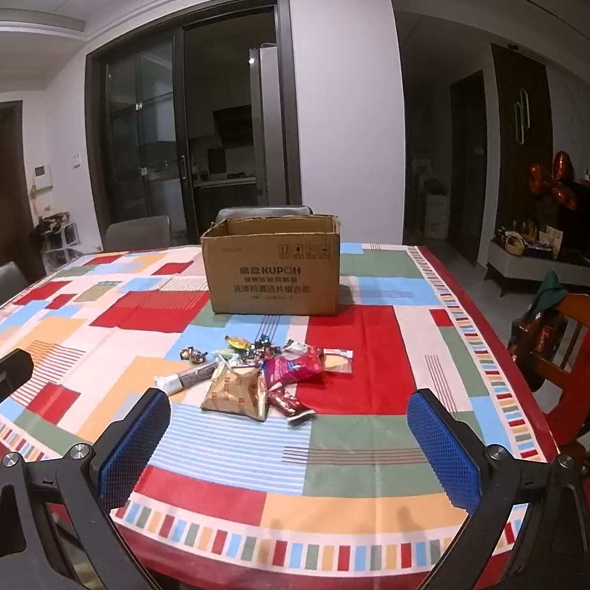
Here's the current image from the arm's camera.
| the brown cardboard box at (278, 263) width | 9.0 inches |
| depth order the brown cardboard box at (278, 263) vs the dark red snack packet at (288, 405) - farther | The brown cardboard box |
